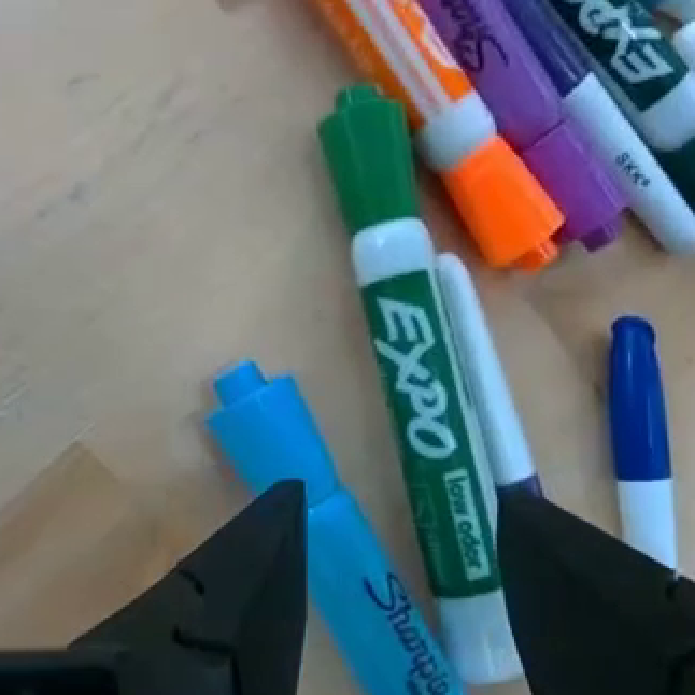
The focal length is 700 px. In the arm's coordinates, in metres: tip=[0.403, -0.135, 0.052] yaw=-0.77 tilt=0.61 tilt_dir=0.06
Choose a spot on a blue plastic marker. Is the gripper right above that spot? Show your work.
Blue plastic marker: at (635, 379)
Spot straight below the gripper: (351, 506)
Error right in the picture ≈ 0.073 m
Error up in the picture ≈ 0.026 m
Picture right, in the arm's axes = (cos(yaw), sin(yaw)) = (cos(-0.77), sin(-0.77)) = (0.718, -0.696)
Picture up, in the arm's axes = (-sin(yaw), cos(yaw)) = (0.696, 0.718)
Move = error right * picture right + error up * picture up = 0.073 * (0.718, -0.696) + 0.026 * (0.696, 0.718) = (0.071, -0.032) m
Goal = tip + move = (0.403, -0.135) + (0.071, -0.032) = (0.474, -0.167) m
Length of the move = sqrt(0.071^2 + (-0.032)^2) = 0.078 m
Lined up (within 0.02 m)? 0.078 >= 0.02, so no
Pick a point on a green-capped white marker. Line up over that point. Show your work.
Green-capped white marker: at (364, 136)
Spot straight below the gripper: (351, 506)
Error right in the picture ≈ 0.003 m
Error up in the picture ≈ 0.071 m
Picture right, in the arm's axes = (cos(yaw), sin(yaw)) = (cos(-0.77), sin(-0.77)) = (0.718, -0.696)
Picture up, in the arm's axes = (-sin(yaw), cos(yaw)) = (0.696, 0.718)
Move = error right * picture right + error up * picture up = 0.003 * (0.718, -0.696) + 0.071 * (0.696, 0.718) = (0.052, 0.049) m
Goal = tip + move = (0.403, -0.135) + (0.052, 0.049) = (0.455, -0.086) m
Length of the move = sqrt(0.052^2 + 0.049^2) = 0.071 m
Lined up before moving (within 0.02 m)? 0.071 >= 0.02, so no
